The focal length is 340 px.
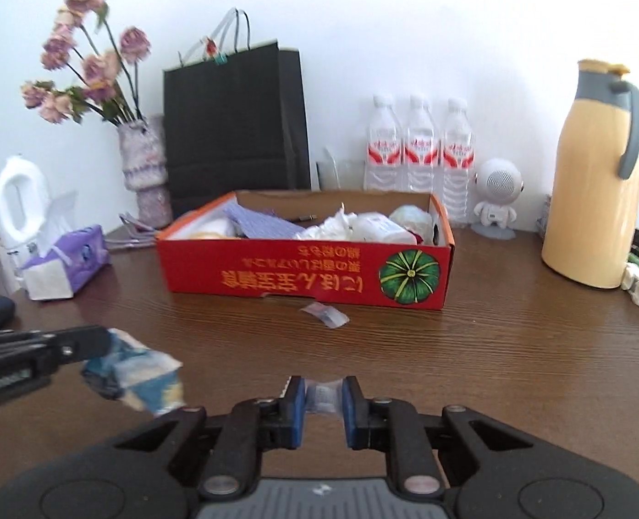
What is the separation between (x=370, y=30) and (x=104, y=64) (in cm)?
47.6

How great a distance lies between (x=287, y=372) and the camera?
25.9cm

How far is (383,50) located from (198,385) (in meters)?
0.586

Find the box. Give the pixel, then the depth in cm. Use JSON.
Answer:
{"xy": [304, 271], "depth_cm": 34.0}

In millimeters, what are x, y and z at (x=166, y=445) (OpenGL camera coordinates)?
(-35, -40, -62)

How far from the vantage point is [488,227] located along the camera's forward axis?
0.537 metres

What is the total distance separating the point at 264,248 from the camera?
1.105 feet

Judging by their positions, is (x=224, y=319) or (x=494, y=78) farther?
(x=494, y=78)

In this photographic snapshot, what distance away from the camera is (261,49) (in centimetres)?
46.8

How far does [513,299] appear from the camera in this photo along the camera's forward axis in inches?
13.35

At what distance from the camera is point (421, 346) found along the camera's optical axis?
0.277 metres

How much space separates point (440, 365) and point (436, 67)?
508 millimetres

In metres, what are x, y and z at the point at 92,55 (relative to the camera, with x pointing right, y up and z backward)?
(-0.407, 0.390, -0.433)

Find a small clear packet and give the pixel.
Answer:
[322,394]

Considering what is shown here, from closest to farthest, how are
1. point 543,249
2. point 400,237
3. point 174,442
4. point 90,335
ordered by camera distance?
point 174,442, point 90,335, point 400,237, point 543,249

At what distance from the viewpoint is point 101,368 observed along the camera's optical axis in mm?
169

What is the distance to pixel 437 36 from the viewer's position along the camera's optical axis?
0.481 meters

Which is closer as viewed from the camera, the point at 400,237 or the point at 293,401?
the point at 293,401

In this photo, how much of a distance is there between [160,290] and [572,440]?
45.8 centimetres
